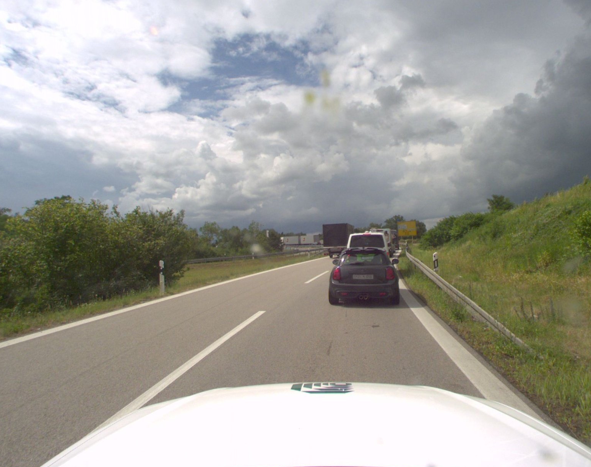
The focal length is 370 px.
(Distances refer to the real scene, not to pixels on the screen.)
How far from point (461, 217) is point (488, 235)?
83.1 feet

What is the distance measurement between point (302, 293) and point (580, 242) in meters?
11.3

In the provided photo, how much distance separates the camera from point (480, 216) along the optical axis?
163ft

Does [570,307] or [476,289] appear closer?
[570,307]

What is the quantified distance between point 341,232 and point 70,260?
73.6ft

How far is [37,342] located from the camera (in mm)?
6457

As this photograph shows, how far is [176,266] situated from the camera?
66.4ft

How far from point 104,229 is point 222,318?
10868mm

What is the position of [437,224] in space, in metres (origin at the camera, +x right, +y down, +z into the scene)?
(22.61, -1.34, 57.50)

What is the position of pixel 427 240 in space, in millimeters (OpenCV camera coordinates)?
(21381, 1162, 58349)

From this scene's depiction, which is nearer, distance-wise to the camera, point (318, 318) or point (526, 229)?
point (318, 318)

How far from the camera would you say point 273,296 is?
1101 centimetres

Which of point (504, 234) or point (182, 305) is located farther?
point (504, 234)

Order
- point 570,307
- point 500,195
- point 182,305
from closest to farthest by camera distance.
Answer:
point 570,307
point 182,305
point 500,195

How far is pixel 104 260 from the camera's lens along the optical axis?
18003 millimetres

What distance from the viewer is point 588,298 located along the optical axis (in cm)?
719

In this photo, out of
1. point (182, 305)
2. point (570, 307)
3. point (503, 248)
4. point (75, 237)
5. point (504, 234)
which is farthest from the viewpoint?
point (504, 234)

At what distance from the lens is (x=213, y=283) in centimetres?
1545

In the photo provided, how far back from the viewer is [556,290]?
342 inches

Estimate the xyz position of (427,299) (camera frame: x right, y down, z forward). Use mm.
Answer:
(3380, 1648, 9204)

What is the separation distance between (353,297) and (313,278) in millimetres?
7364

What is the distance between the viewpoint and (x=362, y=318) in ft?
25.0

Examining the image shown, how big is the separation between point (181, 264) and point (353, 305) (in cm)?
1671
